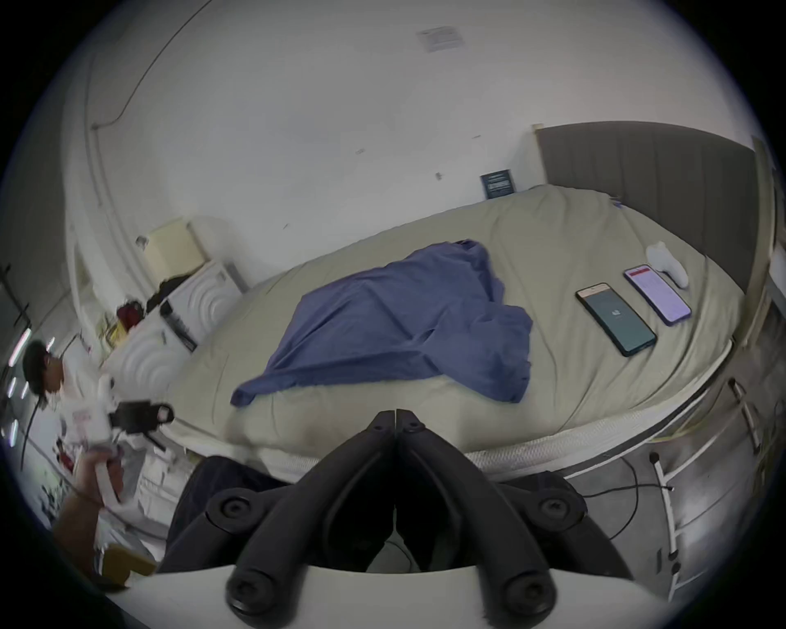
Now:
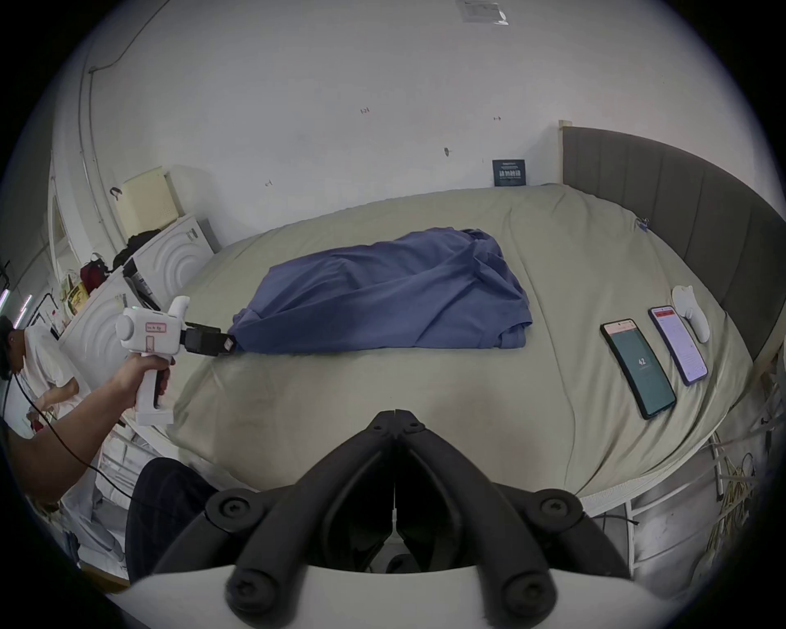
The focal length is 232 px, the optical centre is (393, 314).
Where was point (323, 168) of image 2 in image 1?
[333, 207]
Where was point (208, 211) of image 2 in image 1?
[232, 256]
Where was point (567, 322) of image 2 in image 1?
[545, 296]
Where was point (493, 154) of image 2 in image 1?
[479, 170]
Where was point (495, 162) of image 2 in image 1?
[483, 177]
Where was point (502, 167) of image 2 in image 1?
[490, 180]
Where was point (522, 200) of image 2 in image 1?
[509, 206]
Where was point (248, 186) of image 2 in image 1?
[267, 230]
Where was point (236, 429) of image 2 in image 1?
[289, 415]
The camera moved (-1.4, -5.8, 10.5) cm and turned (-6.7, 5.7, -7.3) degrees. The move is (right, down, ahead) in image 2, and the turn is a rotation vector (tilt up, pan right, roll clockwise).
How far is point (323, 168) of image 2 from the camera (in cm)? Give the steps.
Match in image 1: (333, 207)
Lens distortion: too large to triangulate
Estimated depth ≈ 102.3 cm
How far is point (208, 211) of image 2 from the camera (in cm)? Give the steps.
Match in image 1: (232, 256)
Lens distortion: too large to triangulate
Estimated depth ≈ 119.4 cm
